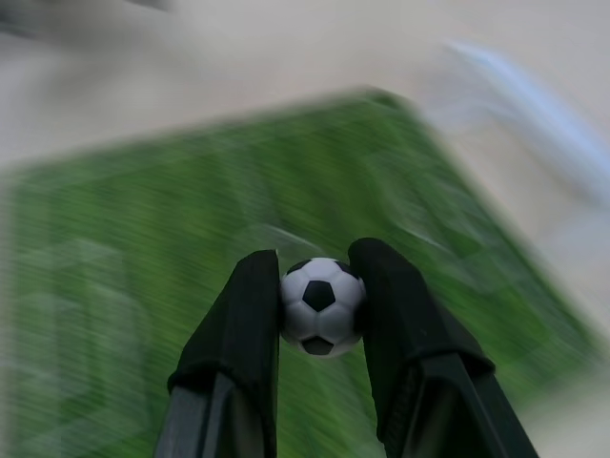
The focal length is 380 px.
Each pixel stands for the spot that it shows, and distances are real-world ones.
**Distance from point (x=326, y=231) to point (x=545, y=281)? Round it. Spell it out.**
five inches

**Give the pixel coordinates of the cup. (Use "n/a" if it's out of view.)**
n/a

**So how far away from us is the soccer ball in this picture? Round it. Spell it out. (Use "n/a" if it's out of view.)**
three inches

